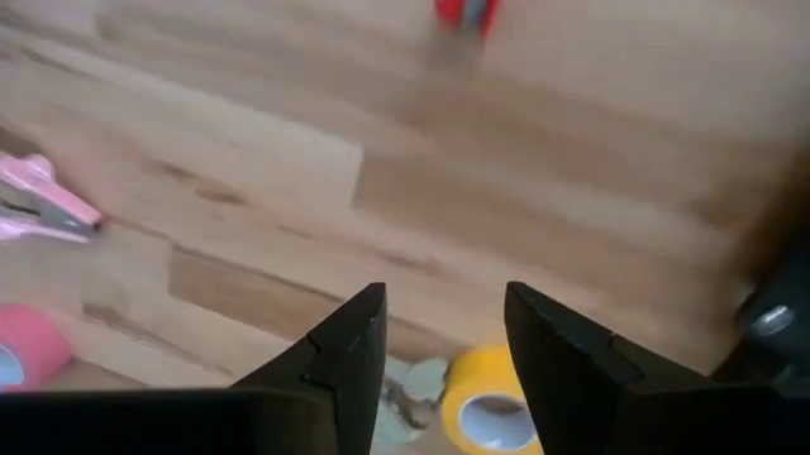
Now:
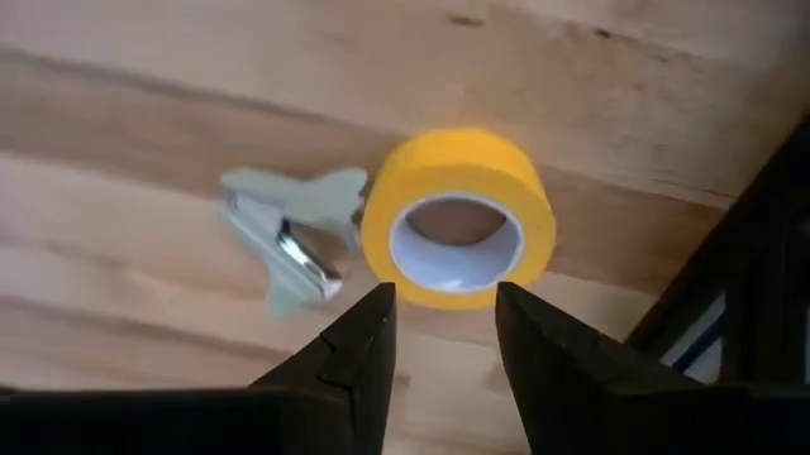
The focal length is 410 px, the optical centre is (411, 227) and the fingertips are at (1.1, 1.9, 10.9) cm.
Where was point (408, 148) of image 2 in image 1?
[473, 356]
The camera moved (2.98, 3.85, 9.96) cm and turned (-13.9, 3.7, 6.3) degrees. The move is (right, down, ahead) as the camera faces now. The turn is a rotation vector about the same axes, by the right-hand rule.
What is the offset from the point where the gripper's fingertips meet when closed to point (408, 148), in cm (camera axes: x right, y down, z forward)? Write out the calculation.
Same point in image 1: (473, 356)
Lens distortion: small
With the camera's turn undone = (473, 356) rotated by (13.9, -3.7, -6.3) degrees = (452, 246)
Shift in y = 246 - 148 = 98 px
Pixels from centre = 246 - 227 = 19 px
Depth = (focal length * move down - pixels from centre * move ahead) / shift = (410 * 3.85 - 19 * 9.96) / 98 = (1578.5 - 189.24) / 98 = 1389.26 / 98 = 14.2 cm
Right of the camera = (x - centre x) * depth / focal length = (408 - 411) * 14.2 / 410 = -0.1 cm
Down from the camera = (y - centre y) * depth / focal length = (148 - 227) * 14.2 / 410 = -2.7 cm
Offset = (right, down, depth) - fingertips = (-0.1, -2.7, 14.2) - (1.1, 1.9, 10.9) = (-1.2, -4.6, 3.3) cm
Between the fingers? no
